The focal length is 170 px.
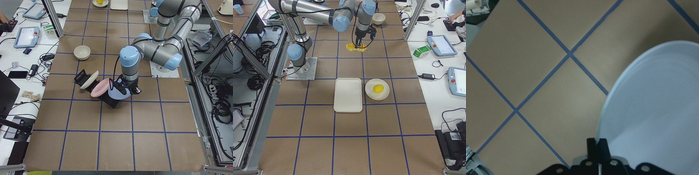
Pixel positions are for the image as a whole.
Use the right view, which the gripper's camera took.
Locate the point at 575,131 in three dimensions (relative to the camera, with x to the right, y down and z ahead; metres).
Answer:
(-0.020, 0.120, 0.466)

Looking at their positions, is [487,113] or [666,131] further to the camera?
[487,113]

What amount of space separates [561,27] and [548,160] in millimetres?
379

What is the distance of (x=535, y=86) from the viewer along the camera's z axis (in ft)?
1.530

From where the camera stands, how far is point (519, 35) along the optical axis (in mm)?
446

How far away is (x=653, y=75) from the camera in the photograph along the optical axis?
19.8 cm

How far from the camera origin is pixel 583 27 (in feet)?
1.328

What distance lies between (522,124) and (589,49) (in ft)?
0.965

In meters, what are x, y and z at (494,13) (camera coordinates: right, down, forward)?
(-0.236, -0.200, 0.449)

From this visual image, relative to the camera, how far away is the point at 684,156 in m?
0.234

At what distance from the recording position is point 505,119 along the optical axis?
50.9cm

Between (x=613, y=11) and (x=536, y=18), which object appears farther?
(x=536, y=18)

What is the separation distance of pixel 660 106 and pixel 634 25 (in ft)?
0.759

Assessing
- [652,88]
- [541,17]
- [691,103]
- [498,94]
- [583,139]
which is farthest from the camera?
[498,94]

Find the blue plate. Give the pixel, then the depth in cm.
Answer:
(655, 110), 21.7 cm

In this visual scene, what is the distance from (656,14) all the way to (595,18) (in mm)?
133

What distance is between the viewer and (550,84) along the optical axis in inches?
17.90

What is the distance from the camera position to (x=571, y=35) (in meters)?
0.415
